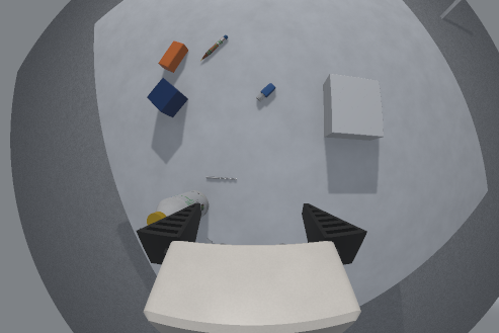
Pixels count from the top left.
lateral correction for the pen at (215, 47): 8.2 cm left
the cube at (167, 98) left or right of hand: left
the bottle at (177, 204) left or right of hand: left
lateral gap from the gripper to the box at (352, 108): 18.0 cm right
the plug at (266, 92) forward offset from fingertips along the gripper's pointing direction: 25.5 cm
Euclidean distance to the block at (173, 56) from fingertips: 38.4 cm
